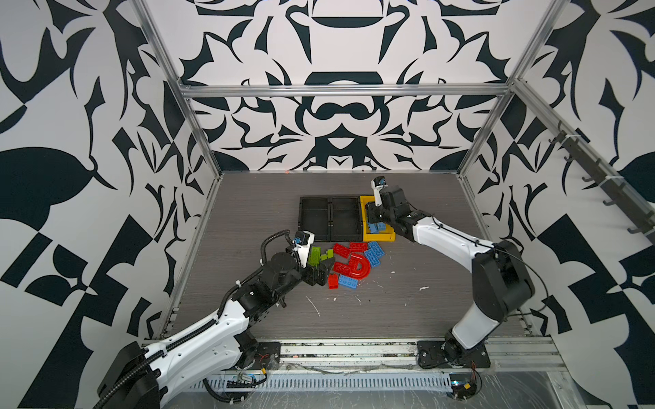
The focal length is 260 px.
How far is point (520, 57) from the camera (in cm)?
88.1
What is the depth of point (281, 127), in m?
1.099
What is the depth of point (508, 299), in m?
0.473
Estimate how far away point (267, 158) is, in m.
1.231
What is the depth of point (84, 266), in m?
0.589
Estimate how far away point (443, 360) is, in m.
0.745
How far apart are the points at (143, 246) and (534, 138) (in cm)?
129.6
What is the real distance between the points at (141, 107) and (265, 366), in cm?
84.8
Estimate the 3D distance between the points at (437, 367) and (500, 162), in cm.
78.2
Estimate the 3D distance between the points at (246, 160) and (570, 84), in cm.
119.1
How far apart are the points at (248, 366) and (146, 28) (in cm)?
104.2
